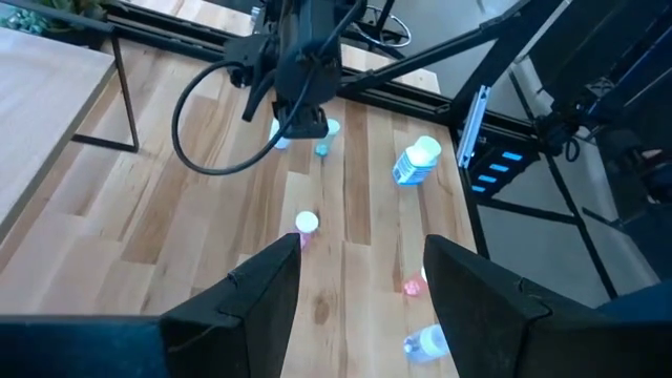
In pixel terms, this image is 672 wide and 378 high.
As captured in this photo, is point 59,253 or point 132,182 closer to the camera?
point 59,253

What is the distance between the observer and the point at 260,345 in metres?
0.065

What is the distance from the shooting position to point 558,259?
1730 mm

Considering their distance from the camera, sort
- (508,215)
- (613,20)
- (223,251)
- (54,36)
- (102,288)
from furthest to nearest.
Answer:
(613,20)
(508,215)
(54,36)
(223,251)
(102,288)

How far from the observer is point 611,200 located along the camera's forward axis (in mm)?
2183

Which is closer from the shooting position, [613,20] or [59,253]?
[59,253]

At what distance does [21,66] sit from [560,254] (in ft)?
6.883

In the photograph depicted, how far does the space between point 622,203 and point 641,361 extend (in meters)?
2.678

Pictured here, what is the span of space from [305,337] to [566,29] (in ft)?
10.384

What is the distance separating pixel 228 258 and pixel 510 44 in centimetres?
54.8

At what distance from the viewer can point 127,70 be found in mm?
527

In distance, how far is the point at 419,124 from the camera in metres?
0.678

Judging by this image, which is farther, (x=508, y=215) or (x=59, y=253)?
(x=508, y=215)

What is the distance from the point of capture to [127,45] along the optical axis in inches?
21.96

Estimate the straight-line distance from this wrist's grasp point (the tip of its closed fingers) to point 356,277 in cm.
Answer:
35.2

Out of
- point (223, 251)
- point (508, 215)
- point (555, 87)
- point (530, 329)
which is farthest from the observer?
point (555, 87)

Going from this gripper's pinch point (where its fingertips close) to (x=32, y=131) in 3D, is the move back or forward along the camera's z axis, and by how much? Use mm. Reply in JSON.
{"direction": "forward", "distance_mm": 159}

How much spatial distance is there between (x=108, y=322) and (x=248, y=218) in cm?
42.7

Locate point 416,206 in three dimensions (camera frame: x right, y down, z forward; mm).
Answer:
(127, 23, 552)

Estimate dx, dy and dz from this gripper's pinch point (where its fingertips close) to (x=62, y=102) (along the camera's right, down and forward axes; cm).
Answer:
(-25.0, -9.7, 18.3)

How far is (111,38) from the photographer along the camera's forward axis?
334 millimetres

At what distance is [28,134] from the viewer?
0.267 meters

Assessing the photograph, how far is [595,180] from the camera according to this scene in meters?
2.260

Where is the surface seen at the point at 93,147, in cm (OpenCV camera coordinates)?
(-31.9, -5.8, 44.0)

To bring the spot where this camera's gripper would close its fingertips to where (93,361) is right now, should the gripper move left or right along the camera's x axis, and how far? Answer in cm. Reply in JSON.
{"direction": "left", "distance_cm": 3.5}

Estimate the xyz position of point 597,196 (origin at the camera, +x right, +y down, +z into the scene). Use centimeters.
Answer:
(167.1, 3.1, 216.4)

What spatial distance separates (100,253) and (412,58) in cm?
54.2
